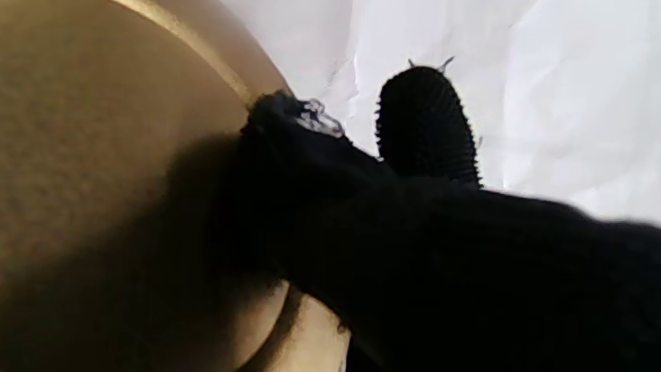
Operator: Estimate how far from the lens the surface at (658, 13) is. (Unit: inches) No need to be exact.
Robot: It's roughly 12 inches from the lens.
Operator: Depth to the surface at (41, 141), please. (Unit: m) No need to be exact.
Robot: That's 0.07 metres.
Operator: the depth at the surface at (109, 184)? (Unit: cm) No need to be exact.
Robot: Close to 8 centimetres.
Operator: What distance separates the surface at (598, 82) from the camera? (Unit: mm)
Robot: Somewhere near 290 millimetres.
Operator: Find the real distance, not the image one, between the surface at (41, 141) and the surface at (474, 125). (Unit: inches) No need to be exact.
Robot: Around 10 inches.
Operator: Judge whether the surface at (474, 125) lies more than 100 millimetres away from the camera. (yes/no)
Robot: yes
